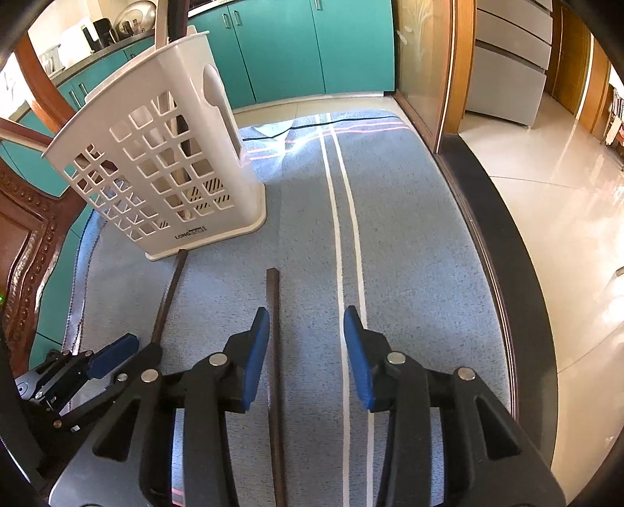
From this vantage point, how far off is the point at 141,312?
Answer: Approximately 17.1 cm
How far is the holder at 163,164 from where the picture was taken?
Answer: Approximately 12.8 cm
Give me the range from the camera to the point at 275,358.
Answer: Approximately 13.7 cm
distance camera the point at 252,374
Answer: Approximately 7.9 cm
If you measured from the camera, would the point at 352,440 or the point at 273,94 be closer?
Answer: The point at 352,440
